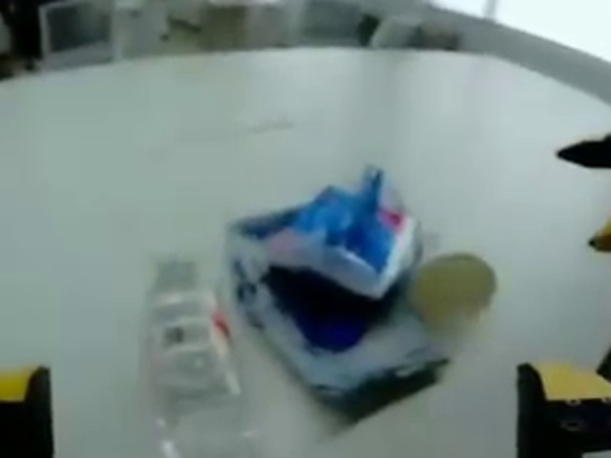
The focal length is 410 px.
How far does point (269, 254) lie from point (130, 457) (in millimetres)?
184

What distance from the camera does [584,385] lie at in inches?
3.38

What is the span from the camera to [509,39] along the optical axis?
2226mm

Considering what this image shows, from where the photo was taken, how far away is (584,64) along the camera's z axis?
1860mm

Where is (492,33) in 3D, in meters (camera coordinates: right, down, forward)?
(1.271, -1.269, 2.315)

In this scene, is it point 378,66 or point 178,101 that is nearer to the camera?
point 178,101

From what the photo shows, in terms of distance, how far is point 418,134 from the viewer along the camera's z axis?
70.5cm

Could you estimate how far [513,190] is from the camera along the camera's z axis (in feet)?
1.841

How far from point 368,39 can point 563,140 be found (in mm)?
2085

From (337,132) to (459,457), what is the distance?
0.540m

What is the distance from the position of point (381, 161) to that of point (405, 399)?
1.277 ft

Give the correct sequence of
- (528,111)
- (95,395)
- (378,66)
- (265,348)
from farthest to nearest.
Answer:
(378,66) > (528,111) > (265,348) > (95,395)

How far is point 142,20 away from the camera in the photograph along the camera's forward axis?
2602mm

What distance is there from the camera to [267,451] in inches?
8.77

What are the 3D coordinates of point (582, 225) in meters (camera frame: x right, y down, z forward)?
(0.401, 0.003, 0.495)

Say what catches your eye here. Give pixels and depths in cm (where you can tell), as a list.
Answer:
- blue packet [331, 244]: 29.5 cm
- paper cup [451, 290]: 30.8 cm
- blue cloth [345, 335]: 30.0 cm
- clear plastic bottle [188, 372]
- white table [72, 188]: 43.6 cm

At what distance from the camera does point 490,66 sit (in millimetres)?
1616

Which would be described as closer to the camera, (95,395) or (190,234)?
(95,395)
